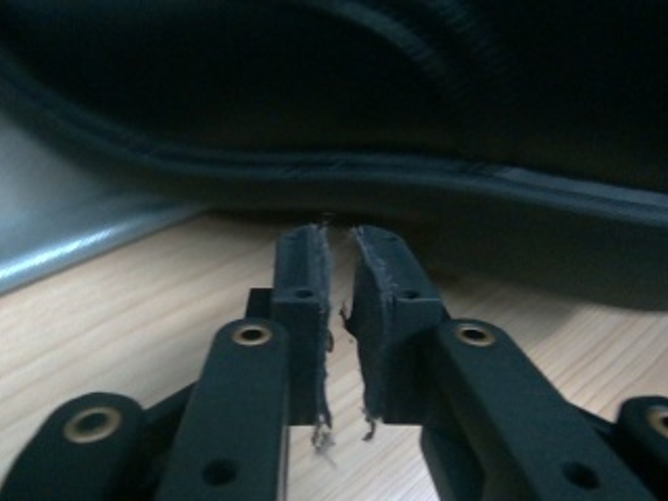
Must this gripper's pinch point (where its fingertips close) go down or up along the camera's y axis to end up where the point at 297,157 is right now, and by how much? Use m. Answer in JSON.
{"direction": "up", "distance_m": 0.034}

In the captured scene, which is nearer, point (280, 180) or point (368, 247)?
point (368, 247)

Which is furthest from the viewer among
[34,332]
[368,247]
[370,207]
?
[34,332]

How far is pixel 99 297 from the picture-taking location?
157 millimetres

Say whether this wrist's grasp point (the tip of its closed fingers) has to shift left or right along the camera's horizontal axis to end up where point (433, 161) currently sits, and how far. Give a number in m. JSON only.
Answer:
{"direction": "right", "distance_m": 0.023}

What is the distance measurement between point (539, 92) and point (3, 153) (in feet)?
0.675

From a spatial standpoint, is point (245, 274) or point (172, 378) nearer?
point (172, 378)

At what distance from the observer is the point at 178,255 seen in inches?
6.85

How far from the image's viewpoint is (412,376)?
3.17 inches

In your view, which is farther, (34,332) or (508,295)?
(508,295)

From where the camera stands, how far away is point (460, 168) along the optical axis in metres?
0.105

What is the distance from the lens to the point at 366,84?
11.1 cm

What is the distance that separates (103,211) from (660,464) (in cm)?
18.1

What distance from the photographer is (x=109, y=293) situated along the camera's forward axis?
159mm

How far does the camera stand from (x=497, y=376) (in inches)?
2.50

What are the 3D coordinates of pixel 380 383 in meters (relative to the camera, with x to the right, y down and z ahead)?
(0.008, 0.023, 0.081)

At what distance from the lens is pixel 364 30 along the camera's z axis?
0.104m

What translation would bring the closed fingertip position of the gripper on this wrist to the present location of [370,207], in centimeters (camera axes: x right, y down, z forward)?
(1.0, -1.9, 0.4)

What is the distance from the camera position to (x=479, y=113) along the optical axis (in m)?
0.112

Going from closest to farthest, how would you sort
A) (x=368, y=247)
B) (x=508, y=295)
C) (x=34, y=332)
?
1. (x=368, y=247)
2. (x=34, y=332)
3. (x=508, y=295)

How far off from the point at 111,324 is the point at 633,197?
0.512ft

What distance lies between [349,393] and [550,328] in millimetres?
86

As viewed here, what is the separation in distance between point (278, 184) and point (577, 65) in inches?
3.03

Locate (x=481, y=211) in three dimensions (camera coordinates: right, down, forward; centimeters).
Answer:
(3.4, -0.9, 10.8)

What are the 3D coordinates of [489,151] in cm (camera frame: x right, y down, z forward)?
(3.4, -2.2, 10.3)

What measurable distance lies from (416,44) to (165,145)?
3.23 inches

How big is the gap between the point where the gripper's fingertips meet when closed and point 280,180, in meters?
0.035
